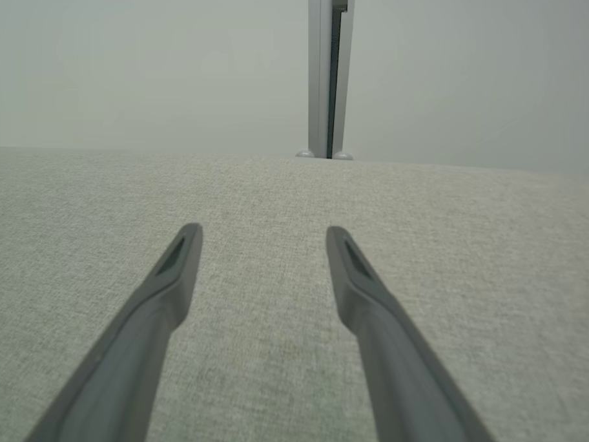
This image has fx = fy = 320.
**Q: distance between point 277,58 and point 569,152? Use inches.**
Roughly 19.1 inches in a straight line.

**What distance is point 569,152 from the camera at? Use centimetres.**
About 50.9 centimetres from the camera.

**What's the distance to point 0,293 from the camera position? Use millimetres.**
Point 0,293 sits about 158 millimetres away.

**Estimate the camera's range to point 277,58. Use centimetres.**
Depth: 51.6 centimetres.

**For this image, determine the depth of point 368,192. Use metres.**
0.248 metres, roughly.

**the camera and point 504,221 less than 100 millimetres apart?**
No.

